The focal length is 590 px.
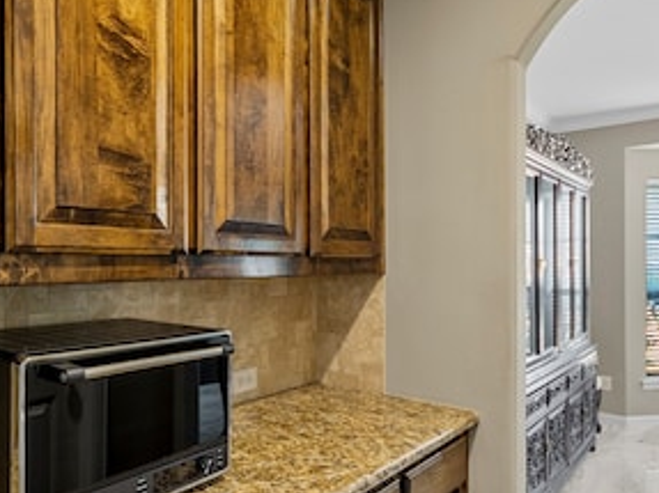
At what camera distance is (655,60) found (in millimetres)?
4090

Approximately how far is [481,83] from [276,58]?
0.71m

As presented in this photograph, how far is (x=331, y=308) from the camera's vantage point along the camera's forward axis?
2.39 m

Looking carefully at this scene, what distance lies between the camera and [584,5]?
126 inches

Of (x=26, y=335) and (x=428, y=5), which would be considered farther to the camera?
(x=428, y=5)

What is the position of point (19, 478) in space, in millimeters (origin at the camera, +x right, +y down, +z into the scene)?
(-535, 398, 950)

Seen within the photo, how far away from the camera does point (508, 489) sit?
1.95 metres

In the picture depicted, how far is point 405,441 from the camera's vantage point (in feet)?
5.57

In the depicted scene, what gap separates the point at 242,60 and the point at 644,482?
13.2 feet

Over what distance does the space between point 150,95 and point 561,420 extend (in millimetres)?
3433

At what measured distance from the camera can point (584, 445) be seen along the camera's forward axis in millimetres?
4392

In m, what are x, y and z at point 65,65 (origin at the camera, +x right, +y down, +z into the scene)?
(-0.53, -0.36, 1.11)

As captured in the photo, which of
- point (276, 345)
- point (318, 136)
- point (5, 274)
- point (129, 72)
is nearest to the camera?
point (5, 274)

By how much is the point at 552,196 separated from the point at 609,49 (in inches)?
38.1

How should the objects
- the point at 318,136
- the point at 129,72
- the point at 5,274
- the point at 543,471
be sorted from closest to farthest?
the point at 5,274, the point at 129,72, the point at 318,136, the point at 543,471

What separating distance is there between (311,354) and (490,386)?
29.4 inches

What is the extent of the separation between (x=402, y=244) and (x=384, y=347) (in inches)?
15.6

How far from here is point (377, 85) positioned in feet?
7.19

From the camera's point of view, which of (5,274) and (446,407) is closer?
(5,274)

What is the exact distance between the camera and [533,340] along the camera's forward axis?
346cm

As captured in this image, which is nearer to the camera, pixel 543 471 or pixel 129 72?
pixel 129 72

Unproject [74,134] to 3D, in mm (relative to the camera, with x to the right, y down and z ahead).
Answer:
(-516, -225, 1130)

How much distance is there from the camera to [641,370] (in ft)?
18.4
